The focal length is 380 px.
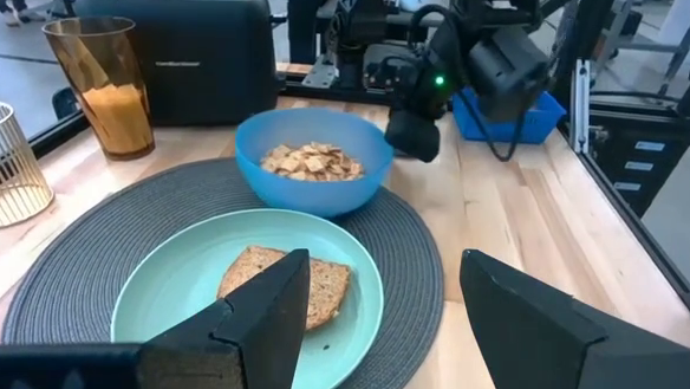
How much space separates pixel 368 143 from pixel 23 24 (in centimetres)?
539.7

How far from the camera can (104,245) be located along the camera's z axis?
0.371 m

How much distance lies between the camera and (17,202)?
0.394 meters

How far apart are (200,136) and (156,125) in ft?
0.254

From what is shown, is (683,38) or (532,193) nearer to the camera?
(532,193)

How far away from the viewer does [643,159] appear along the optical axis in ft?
2.126

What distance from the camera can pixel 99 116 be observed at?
465 mm

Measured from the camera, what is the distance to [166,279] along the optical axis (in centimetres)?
31.6

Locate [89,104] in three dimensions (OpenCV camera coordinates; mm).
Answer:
(-304, -107, 457)

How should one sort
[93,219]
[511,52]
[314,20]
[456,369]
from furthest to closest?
1. [314,20]
2. [93,219]
3. [511,52]
4. [456,369]

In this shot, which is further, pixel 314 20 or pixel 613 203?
pixel 314 20

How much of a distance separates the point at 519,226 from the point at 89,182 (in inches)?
19.80

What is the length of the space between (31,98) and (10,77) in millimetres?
524

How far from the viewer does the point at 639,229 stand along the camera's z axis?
1.366 feet

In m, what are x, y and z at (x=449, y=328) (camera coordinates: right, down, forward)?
(0.086, 0.110, 0.311)

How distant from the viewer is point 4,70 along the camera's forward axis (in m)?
3.153

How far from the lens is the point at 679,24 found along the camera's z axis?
3066 millimetres

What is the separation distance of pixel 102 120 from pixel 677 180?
2666mm

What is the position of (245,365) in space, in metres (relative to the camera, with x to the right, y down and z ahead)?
(-0.016, 0.027, 0.061)

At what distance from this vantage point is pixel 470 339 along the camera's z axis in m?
0.302

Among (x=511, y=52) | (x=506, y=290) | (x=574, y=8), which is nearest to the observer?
(x=506, y=290)

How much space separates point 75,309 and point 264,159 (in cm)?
23.5
